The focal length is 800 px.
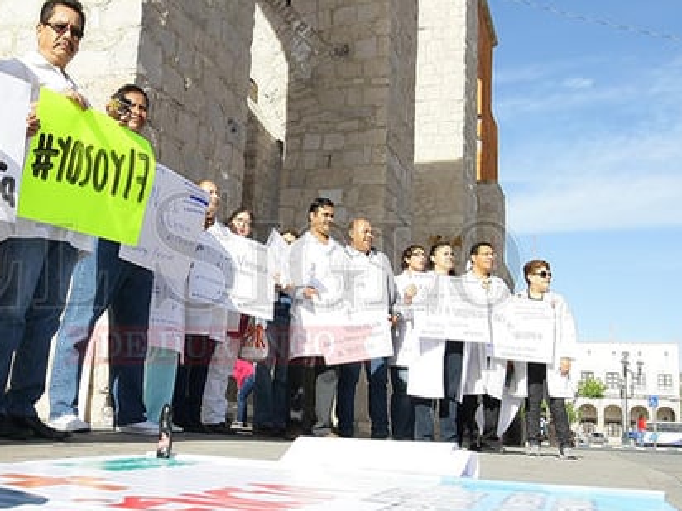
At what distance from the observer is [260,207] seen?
11.9 m

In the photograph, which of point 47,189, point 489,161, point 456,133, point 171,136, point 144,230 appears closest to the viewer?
point 47,189

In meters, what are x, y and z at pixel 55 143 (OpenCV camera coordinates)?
(-1.43, -0.57, 3.87)

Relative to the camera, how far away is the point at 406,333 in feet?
22.9

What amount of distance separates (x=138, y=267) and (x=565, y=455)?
3894mm

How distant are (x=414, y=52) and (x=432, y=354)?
7920 millimetres

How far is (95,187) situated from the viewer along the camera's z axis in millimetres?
4088

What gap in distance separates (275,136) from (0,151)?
29.2 ft

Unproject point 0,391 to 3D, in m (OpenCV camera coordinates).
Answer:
(-1.66, 0.67, 3.71)

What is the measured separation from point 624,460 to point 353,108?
276 inches

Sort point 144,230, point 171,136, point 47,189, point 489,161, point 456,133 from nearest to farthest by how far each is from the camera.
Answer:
point 47,189, point 144,230, point 171,136, point 456,133, point 489,161

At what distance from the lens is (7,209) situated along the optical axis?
138 inches

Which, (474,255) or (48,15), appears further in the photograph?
(474,255)

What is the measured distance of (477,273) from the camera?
23.4 ft

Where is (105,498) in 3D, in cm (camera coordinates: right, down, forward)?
(-55, 57, 180)

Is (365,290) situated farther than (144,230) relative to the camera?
Yes

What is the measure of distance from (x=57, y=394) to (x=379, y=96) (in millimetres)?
8611

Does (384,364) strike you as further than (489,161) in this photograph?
No

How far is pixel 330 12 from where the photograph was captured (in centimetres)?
1269

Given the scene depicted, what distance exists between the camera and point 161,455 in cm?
305

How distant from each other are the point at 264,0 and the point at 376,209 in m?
3.34

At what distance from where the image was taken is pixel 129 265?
480cm

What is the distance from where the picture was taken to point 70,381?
440cm
